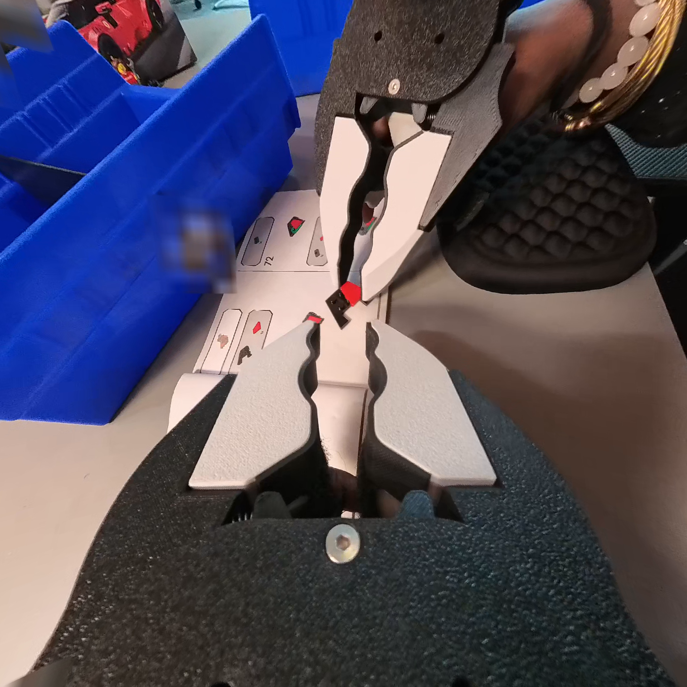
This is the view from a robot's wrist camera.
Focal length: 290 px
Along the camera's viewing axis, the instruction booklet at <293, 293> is 212 millimetres out.
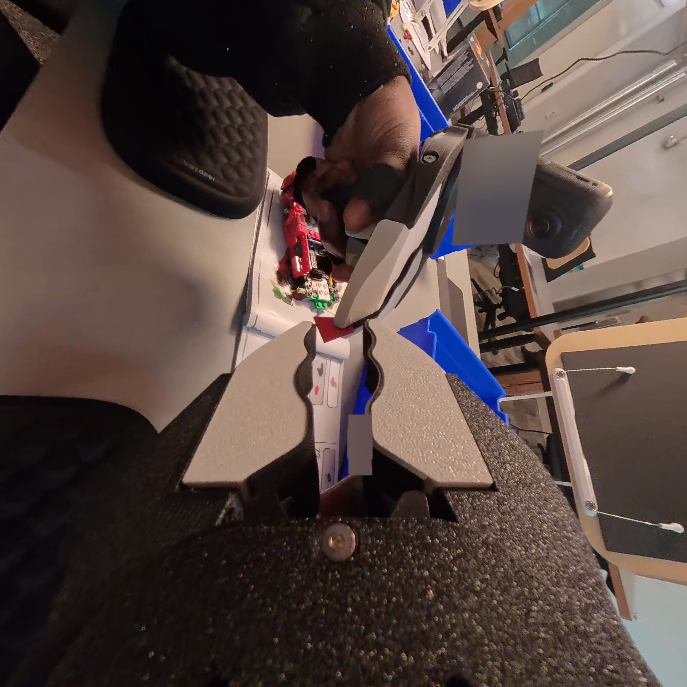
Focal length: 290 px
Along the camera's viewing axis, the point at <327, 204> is 176 millimetres out.
